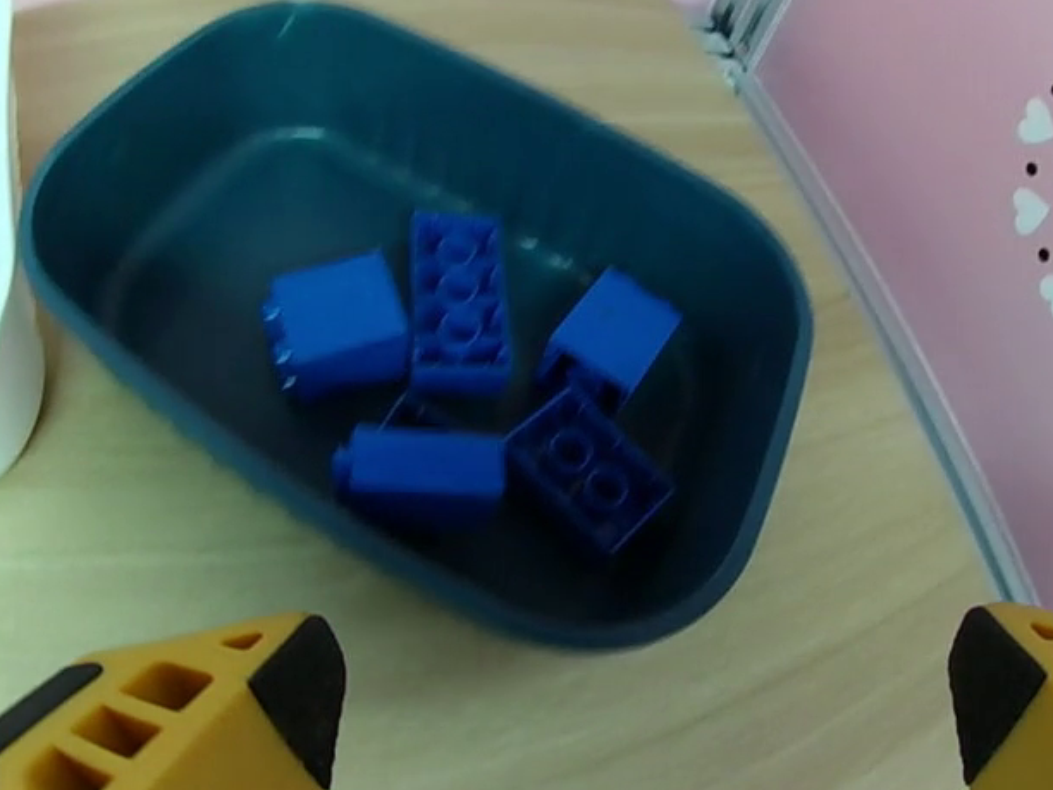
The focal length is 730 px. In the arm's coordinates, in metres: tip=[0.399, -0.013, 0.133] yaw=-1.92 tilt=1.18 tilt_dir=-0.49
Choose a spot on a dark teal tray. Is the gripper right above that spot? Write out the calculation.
Dark teal tray: pixel (281, 141)
Spot straight below the gripper: (507, 730)
Error right in the picture ≈ -0.121 m
Error up in the picture ≈ 0.207 m
Picture right, in the arm's axes = (cos(yaw), sin(yaw)) = (cos(-1.92), sin(-1.92)) = (-0.342, -0.940)
Picture up, in the arm's axes = (-sin(yaw), cos(yaw)) = (0.940, -0.342)
Move = error right · picture right + error up · picture up = -0.121 · (-0.342, -0.940) + 0.207 · (0.940, -0.342) = (0.236, 0.043) m
Target = tip + move = (0.399, -0.013) + (0.236, 0.043) = (0.635, 0.030) m
Length of the move = √(0.236² + 0.043²) = 0.240 m
Lined up (within 0.02 m)? 0.240 ≥ 0.02, so no
